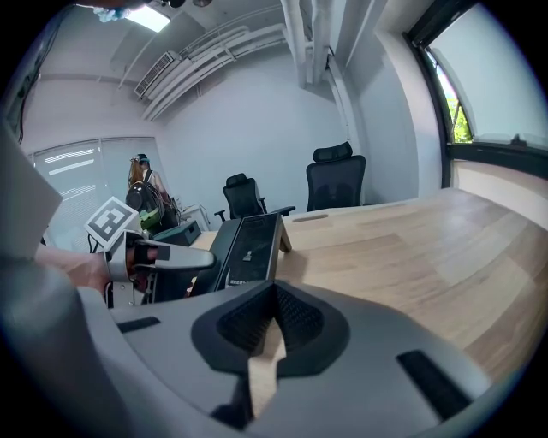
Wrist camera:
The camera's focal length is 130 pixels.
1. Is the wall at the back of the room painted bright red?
No, the back wall is a pale whitish grey.
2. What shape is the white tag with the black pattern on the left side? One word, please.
Square
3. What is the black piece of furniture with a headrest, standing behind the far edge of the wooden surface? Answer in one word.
Chair
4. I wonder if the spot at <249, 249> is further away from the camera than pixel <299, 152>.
No.
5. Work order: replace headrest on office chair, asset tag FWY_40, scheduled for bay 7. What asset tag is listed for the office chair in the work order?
The asset tag listed for the office chair is FWY_40.
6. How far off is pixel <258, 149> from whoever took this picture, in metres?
~1.65 metres.
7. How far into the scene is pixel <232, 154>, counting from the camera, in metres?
~1.74 metres.
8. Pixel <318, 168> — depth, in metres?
~1.05 metres.
